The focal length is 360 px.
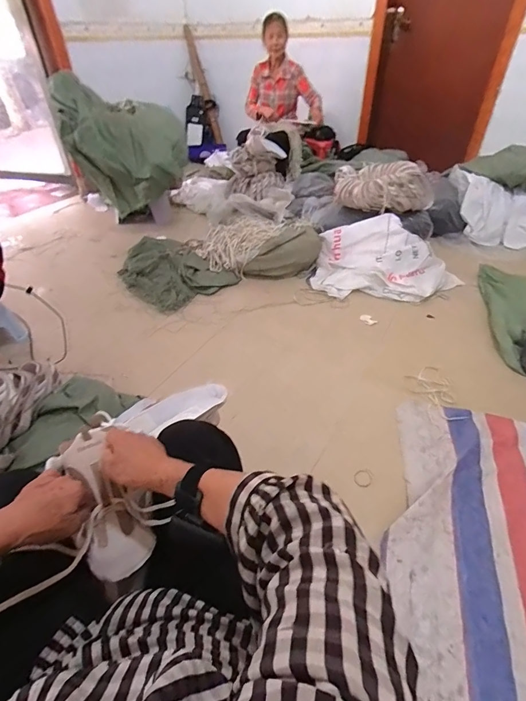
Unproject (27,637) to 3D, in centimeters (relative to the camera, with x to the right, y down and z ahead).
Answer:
(-27.6, 33.6, 42.5)

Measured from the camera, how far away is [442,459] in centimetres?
105.2

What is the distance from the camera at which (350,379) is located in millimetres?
1279

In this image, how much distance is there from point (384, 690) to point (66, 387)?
131.0cm

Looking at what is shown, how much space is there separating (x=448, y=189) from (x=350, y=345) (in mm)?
1454

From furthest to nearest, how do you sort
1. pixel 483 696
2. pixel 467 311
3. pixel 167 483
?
pixel 467 311, pixel 483 696, pixel 167 483

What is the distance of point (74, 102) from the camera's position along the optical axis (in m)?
2.14

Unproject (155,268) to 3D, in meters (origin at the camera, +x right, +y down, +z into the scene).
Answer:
(-0.601, -0.457, 2.031)

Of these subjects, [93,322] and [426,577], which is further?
[93,322]

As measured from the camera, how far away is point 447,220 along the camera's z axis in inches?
85.09

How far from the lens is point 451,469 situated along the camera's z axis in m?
1.02

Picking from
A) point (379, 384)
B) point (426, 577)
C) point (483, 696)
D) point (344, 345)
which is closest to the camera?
point (483, 696)

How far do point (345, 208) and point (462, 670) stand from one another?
6.919 ft

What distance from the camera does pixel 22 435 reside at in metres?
1.13

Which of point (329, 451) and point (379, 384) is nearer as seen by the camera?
point (329, 451)

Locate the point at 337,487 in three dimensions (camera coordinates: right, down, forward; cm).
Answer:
(20.5, 37.7, 99.7)

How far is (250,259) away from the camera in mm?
1853

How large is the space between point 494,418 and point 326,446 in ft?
1.84

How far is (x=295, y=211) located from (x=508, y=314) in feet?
4.56

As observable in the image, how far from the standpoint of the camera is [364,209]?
2.10 m

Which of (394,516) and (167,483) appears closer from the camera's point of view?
(167,483)

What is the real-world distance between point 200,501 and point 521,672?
78.7cm

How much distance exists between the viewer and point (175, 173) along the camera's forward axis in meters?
2.32
